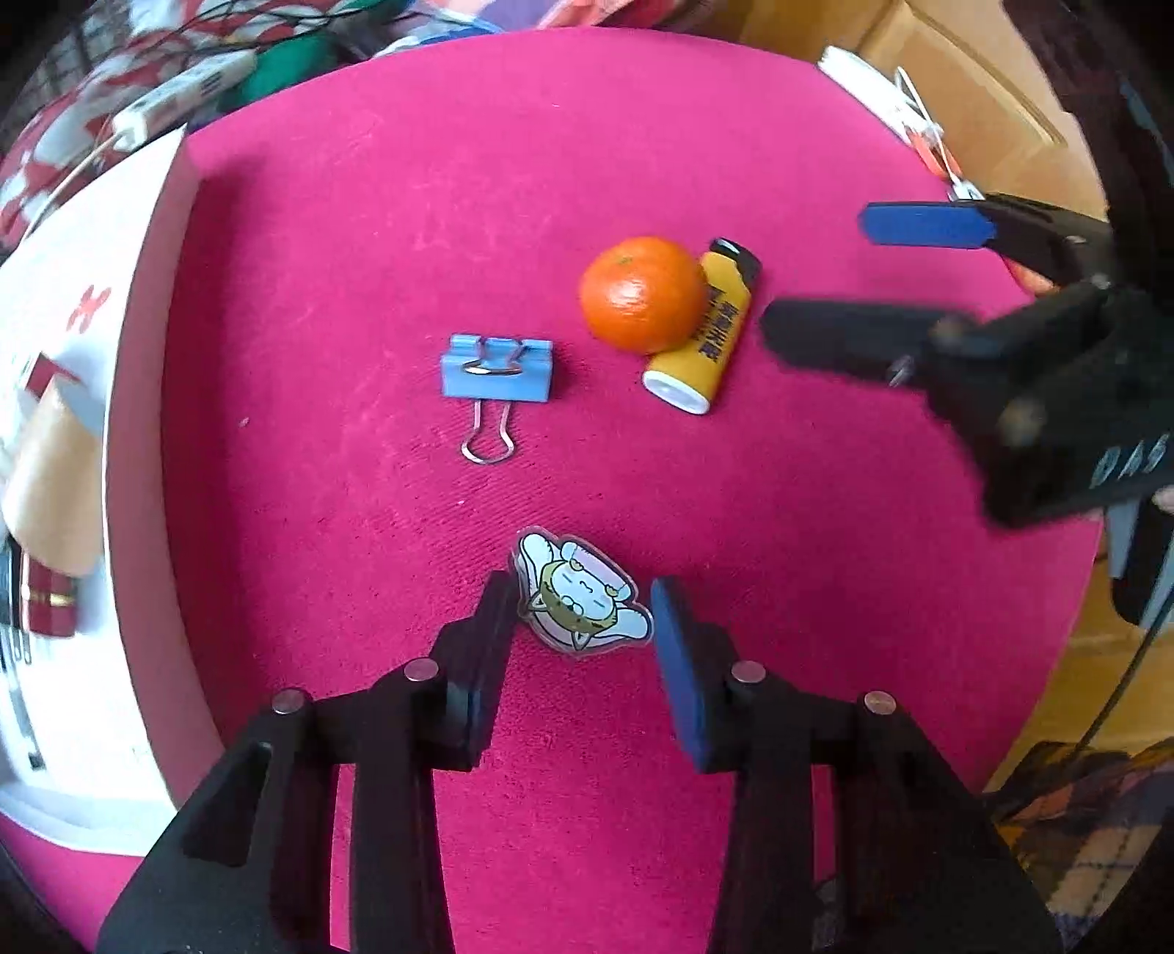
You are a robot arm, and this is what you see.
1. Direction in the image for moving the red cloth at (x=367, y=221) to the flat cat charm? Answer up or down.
down
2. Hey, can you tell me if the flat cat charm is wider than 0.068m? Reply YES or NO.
NO
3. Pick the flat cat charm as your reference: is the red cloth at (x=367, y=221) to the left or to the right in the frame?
left
